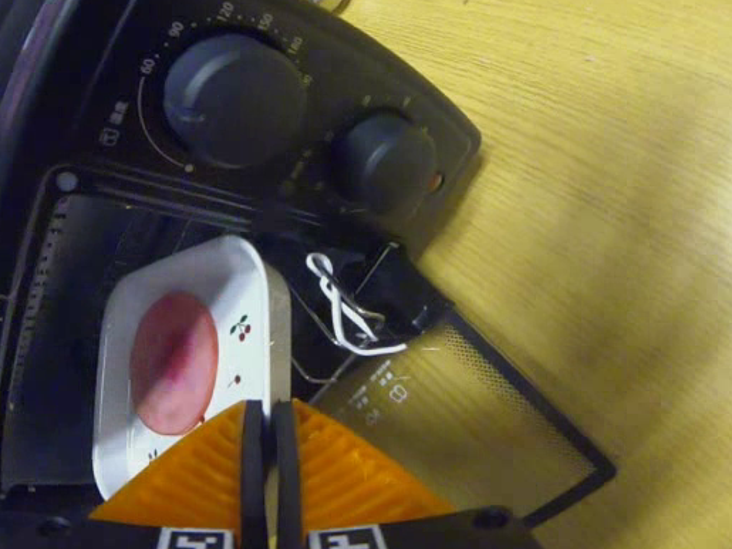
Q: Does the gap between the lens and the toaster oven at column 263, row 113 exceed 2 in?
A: Yes
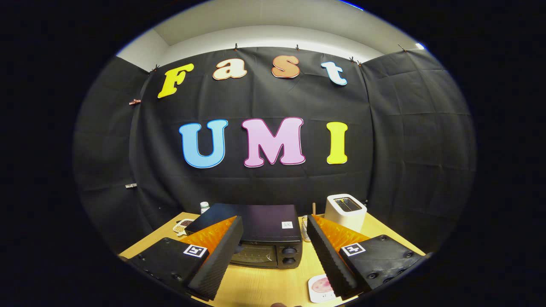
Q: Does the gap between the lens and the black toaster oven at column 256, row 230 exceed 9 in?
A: Yes
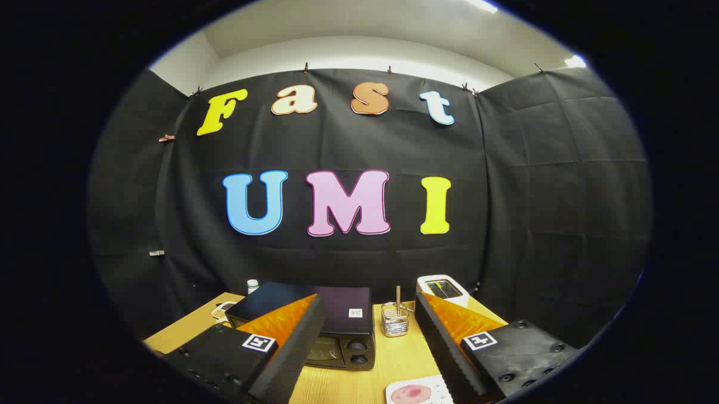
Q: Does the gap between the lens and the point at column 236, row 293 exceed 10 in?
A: Yes
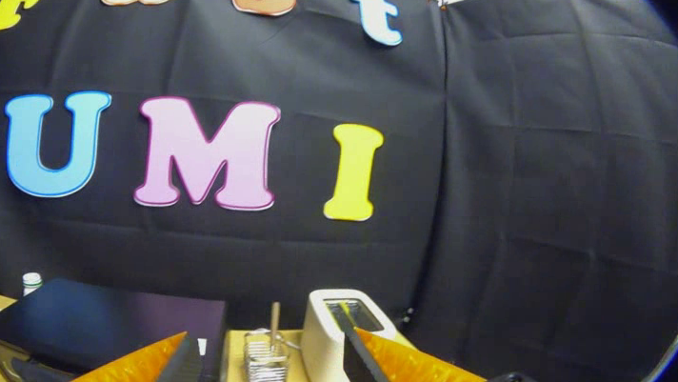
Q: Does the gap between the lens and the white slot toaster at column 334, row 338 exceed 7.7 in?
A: Yes
